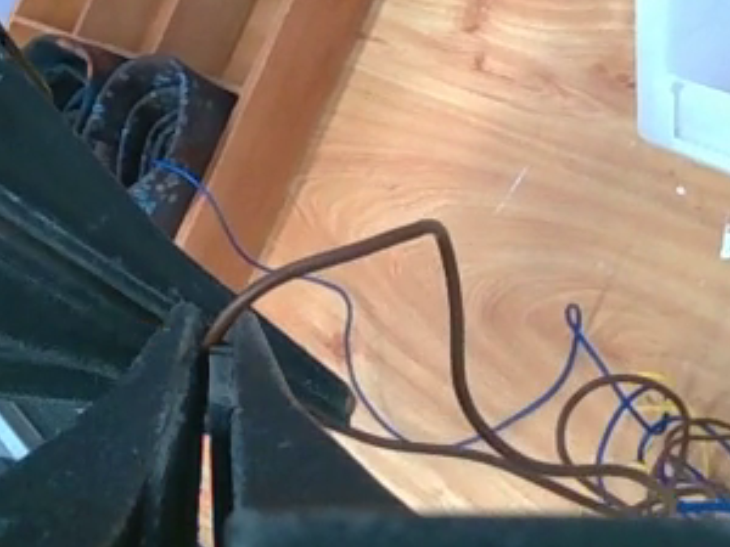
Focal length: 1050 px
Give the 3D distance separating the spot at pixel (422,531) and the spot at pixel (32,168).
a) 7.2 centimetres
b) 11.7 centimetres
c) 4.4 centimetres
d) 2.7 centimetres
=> b
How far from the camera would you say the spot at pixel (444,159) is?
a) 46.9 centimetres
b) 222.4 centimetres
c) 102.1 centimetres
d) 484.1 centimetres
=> a
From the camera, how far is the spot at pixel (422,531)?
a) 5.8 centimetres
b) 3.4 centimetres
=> b
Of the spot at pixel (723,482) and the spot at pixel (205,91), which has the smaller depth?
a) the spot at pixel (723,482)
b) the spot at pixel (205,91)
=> a
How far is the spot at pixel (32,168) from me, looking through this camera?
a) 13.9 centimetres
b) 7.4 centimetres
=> a
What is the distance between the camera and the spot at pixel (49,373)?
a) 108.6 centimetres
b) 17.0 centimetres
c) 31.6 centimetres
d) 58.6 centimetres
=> b
